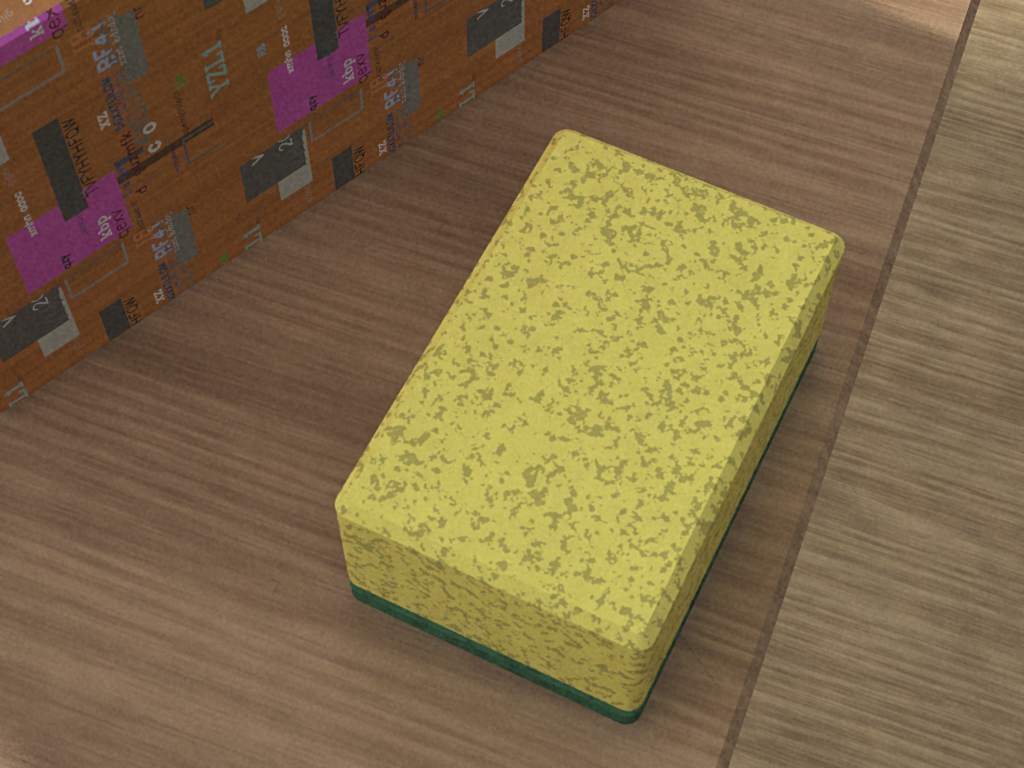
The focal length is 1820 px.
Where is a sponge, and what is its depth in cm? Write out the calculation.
Location: (588, 422)
Endpoints: (467, 651), (693, 178)
Span in the image = sqrt((693 - 467)**2 + (651 - 178)**2) = 524 px
Actual span ~ 9.2 cm
Distance from the camera = focal length * actual span / span in the image = 1820 * 9.2 / 524 = 32.0 cm
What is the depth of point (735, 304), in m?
0.31
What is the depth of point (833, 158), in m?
0.37
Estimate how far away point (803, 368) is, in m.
0.34
